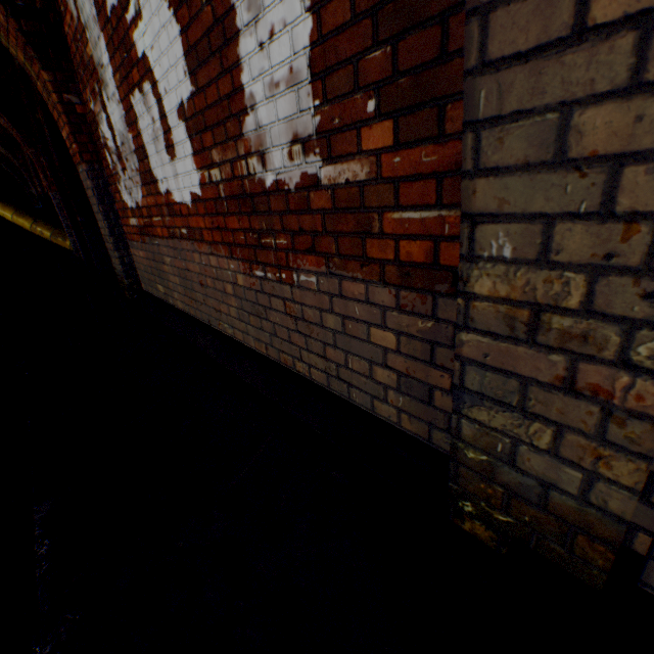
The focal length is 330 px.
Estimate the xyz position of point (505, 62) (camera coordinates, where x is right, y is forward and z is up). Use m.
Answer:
(0.33, 0.61, 0.49)

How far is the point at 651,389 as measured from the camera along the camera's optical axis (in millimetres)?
613

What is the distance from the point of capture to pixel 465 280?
0.81 meters

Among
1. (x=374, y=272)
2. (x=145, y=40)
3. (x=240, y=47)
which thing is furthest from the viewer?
(x=145, y=40)

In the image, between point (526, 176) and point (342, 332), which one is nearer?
point (526, 176)

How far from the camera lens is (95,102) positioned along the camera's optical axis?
3.31 metres

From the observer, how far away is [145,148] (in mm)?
2688

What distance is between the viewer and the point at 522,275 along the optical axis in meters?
0.71

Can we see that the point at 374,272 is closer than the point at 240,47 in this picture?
Yes

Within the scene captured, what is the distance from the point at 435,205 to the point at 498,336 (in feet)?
1.49

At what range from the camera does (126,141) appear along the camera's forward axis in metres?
2.99

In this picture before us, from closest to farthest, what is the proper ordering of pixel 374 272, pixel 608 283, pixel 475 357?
pixel 608 283, pixel 475 357, pixel 374 272

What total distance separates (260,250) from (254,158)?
469 millimetres

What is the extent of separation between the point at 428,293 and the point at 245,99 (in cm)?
126

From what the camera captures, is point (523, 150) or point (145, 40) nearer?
point (523, 150)

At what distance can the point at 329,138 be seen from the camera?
4.03ft

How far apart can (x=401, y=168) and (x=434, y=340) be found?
59 centimetres

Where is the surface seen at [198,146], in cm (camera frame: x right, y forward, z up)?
(-79, 200, 111)

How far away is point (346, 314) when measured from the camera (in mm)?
1480

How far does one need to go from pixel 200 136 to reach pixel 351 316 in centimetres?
146

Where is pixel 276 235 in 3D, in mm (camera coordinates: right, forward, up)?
(-262, 1694, 474)

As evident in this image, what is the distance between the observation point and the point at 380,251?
48.1 inches

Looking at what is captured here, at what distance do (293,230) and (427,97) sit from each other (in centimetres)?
81
